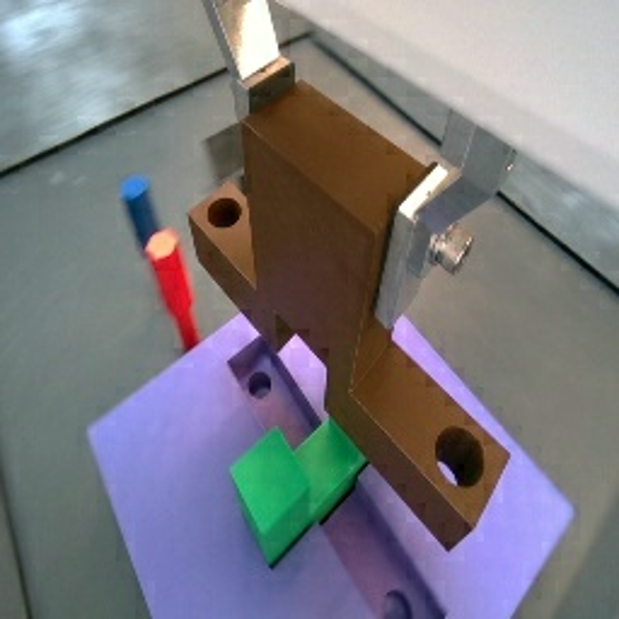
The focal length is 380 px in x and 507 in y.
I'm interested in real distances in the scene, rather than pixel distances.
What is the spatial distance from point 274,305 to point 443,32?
5.30 inches

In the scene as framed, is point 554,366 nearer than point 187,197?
Yes

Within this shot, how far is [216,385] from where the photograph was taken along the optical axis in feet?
0.90

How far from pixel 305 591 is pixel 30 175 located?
0.49 meters

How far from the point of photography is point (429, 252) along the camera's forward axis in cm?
11.0

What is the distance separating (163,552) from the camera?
0.731 ft

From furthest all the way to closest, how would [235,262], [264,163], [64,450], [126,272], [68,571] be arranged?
[126,272] → [64,450] → [68,571] → [235,262] → [264,163]

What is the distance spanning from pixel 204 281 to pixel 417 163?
298 mm

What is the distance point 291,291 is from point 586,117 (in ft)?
0.40

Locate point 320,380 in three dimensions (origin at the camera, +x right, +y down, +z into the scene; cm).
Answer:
(1.3, 3.8, 27.8)

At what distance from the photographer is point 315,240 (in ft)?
0.45

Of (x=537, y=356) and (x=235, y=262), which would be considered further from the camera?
(x=537, y=356)

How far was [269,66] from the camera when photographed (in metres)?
0.14

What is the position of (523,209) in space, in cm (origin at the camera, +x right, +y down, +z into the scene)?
(25.6, -8.9, 43.4)

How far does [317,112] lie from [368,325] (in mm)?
63

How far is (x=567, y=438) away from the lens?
1.027ft

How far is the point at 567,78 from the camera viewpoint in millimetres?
54

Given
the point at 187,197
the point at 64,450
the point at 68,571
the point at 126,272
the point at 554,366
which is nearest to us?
the point at 68,571

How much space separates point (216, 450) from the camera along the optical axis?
0.25 metres

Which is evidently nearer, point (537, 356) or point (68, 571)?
point (68, 571)

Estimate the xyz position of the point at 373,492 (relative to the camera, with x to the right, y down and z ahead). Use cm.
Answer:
(4.6, 8.6, 24.2)

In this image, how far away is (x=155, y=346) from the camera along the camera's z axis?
354mm

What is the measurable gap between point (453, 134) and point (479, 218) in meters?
0.39
